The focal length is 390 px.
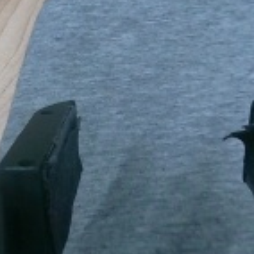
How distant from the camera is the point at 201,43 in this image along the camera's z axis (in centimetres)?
15.1

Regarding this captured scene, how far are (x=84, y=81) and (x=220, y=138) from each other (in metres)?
0.054

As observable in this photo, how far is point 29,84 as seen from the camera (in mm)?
146

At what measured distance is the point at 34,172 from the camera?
2.91 inches

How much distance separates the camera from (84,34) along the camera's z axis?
0.155 meters

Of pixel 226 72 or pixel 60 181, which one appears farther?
pixel 226 72

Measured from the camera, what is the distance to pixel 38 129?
0.298 ft

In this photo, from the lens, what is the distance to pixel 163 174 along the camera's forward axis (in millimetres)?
128

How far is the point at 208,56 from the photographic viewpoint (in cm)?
14.8

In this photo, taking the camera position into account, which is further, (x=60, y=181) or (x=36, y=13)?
(x=36, y=13)

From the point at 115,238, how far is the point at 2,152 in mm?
49

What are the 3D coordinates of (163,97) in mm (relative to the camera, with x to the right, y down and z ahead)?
(13, -11, 141)

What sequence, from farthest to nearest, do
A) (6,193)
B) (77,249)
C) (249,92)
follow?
(249,92) > (77,249) > (6,193)

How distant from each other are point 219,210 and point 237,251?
13 millimetres

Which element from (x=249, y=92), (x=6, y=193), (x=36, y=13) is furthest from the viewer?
(x=36, y=13)

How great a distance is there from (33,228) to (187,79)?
0.087 meters

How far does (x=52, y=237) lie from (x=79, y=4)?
0.367 feet

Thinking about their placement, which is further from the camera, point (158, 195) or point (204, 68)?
point (204, 68)

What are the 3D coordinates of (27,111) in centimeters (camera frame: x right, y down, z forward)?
(-3.5, -0.5, 14.0)

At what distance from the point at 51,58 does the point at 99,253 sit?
7.6 cm

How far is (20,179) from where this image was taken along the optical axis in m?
0.074

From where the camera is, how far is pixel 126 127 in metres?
0.136

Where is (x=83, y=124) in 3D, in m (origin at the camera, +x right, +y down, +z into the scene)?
(-0.015, -0.001, 0.136)
